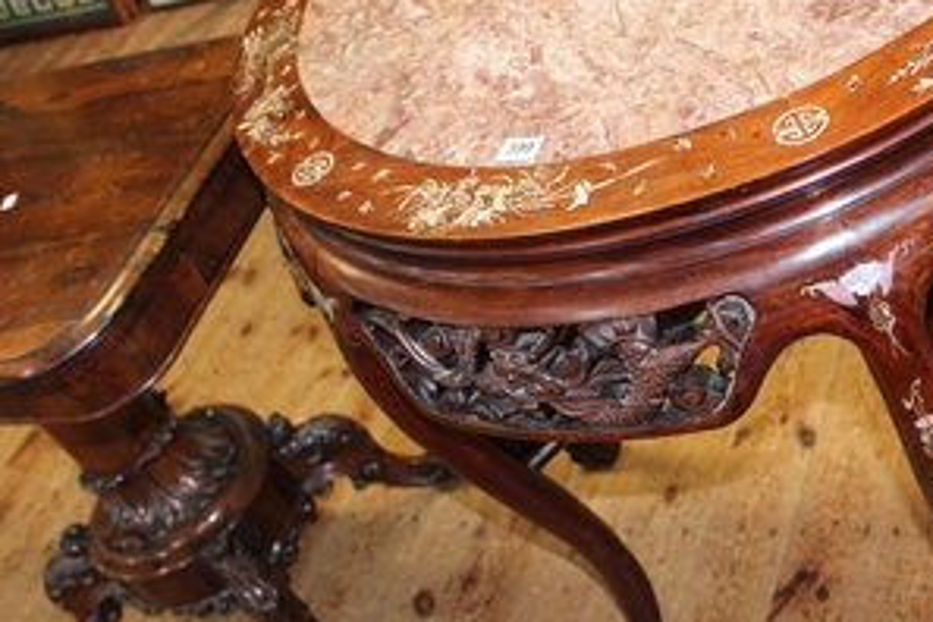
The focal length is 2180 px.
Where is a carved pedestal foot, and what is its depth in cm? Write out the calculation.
Position in the image: (347, 457)
Endpoints: (271, 438), (453, 479)
Apparent span = sqrt((453 - 271)^2 + (479 - 438)^2) = 187 px
Real span: about 23.3 cm
Distance from the camera = focal length * real span / apparent span = 2180 * 23.3 / 187 = 271.6 cm
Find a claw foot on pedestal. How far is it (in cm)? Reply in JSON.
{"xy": [86, 611], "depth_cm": 268.4}
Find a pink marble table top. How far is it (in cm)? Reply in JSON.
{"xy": [651, 17], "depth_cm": 209.0}
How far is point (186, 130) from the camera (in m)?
2.465
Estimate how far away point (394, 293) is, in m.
1.989
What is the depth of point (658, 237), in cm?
187.0
